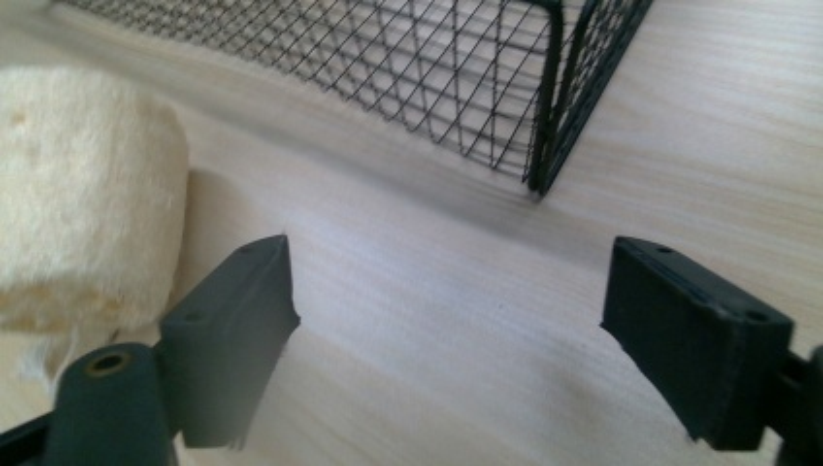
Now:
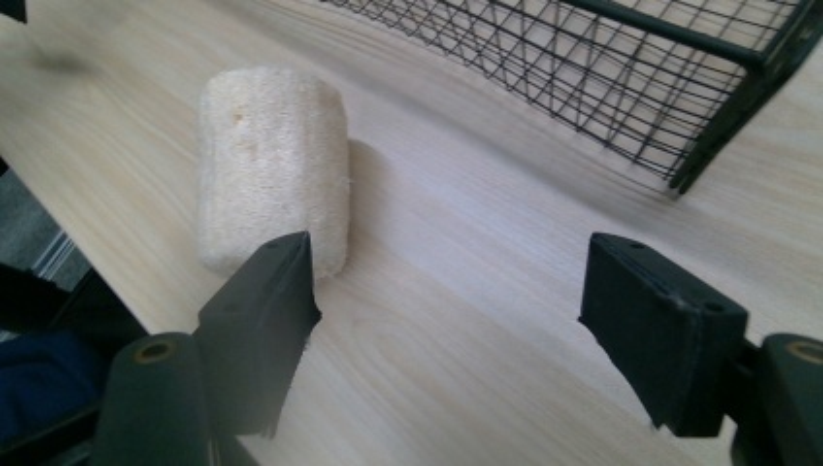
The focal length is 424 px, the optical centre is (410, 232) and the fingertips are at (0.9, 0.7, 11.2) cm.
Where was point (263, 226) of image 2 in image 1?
[26, 240]
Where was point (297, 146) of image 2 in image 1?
[99, 152]
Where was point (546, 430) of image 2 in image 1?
out of view
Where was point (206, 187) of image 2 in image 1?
out of view
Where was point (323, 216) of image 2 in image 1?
[124, 231]
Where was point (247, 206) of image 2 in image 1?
[8, 217]
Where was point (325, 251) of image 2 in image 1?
[124, 276]
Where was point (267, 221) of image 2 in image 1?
[35, 234]
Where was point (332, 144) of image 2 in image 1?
[153, 157]
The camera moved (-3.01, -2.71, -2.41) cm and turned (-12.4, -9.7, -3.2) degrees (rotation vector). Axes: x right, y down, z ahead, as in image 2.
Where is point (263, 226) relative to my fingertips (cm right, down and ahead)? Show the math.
In image 1: (26, 240)
Lens distortion: small
With the camera's turn undone = (26, 240) rotated by (12.4, 9.7, 3.2) degrees = (136, 134)
Shift in x = 136 − 263 = -127 px
Pixels from centre = 136 − 410 = -274 px
Depth = (focal length × move right − pixels from centre × move ahead) ÷ shift = (424 × (-3.01) − (-274) × (-2.41)) ÷ (-127) = (-1276.24 − 660.34) ÷ (-127) = -1936.58 ÷ (-127) = 15.2 cm
Right of the camera = (x − centre x) × depth ÷ focal length = (263 − 410) × 15.2 ÷ 424 = -5.3 cm
Down from the camera = (y − centre y) × depth ÷ focal length = (226 − 232) × 15.2 ÷ 424 = -0.2 cm
From the fingertips = (right, down, depth) − fingertips = (-5.3, -0.2, 15.2) − (0.9, 0.7, 11.2) = (-6.2, -0.9, 4.0) cm
Between the fingers? no
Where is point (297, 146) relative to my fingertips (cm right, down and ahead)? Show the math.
In image 1: (99, 152)
Lens distortion: small
With the camera's turn undone = (99, 152) rotated by (12.4, 9.7, 3.2) degrees = (189, 50)
Shift in x = 189 − 297 = -108 px
Pixels from centre = 189 − 410 = -221 px
Depth = (focal length × move right − pixels from centre × move ahead) ÷ shift = (424 × (-3.01) − (-221) × (-2.41)) ÷ (-108) = (-1276.24 − 532.61) ÷ (-108) = -1808.85 ÷ (-108) = 16.7 cm
Right of the camera = (x − centre x) × depth ÷ focal length = (297 − 410) × 16.7 ÷ 424 = -4.5 cm
Down from the camera = (y − centre y) × depth ÷ focal length = (146 − 232) × 16.7 ÷ 424 = -3.4 cm
From the fingertips = (right, down, depth) − fingertips = (-4.5, -3.4, 16.7) − (0.9, 0.7, 11.2) = (-5.4, -4.1, 5.5) cm
Between the fingers? no
